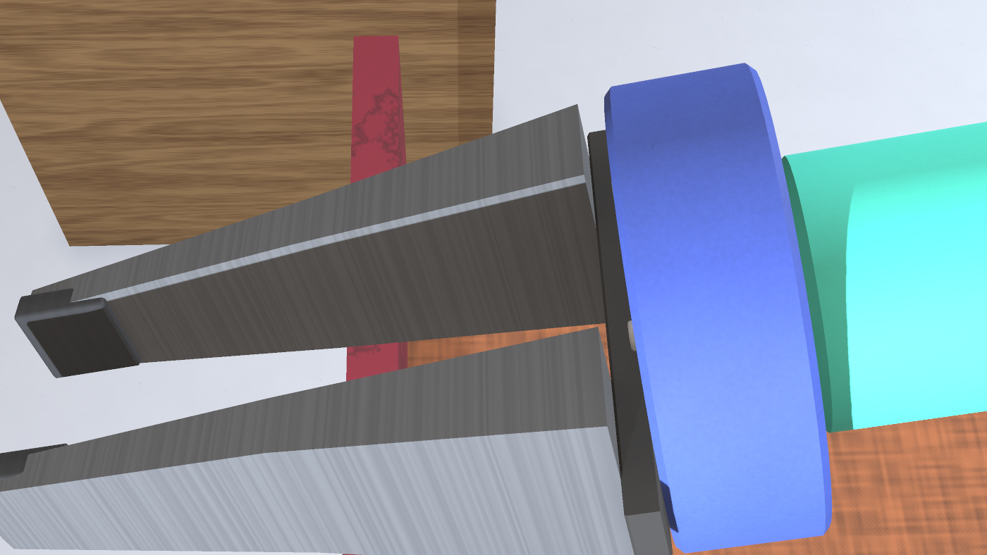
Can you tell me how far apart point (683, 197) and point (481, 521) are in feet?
0.212

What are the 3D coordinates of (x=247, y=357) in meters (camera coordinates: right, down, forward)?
(-0.284, 0.092, 1.591)

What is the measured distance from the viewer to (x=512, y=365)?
0.219 meters

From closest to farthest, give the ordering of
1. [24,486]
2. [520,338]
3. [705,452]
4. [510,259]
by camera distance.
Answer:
[705,452], [24,486], [510,259], [520,338]

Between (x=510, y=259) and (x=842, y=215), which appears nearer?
(x=842, y=215)

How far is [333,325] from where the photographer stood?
0.272 m

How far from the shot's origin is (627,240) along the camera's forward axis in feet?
0.676

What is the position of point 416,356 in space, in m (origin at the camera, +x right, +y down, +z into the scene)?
(-0.037, 0.038, 0.658)

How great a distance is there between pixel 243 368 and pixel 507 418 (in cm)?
140.5

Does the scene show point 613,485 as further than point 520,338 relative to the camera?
No

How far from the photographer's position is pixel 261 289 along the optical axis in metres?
0.264

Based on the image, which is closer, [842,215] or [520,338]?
[842,215]

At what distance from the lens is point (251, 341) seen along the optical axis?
27.5 cm

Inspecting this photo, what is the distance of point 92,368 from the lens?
0.277 metres

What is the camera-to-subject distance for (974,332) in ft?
0.705

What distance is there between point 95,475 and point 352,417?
4.6 cm

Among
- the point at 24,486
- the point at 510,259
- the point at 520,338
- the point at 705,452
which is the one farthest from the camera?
the point at 520,338

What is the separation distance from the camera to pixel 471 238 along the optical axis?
25.5 centimetres

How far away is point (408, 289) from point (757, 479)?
83 mm

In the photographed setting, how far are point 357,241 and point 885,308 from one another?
0.096 metres

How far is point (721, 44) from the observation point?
6.033 feet

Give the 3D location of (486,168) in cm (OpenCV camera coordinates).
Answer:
(-0.1, -2.0, 25.4)
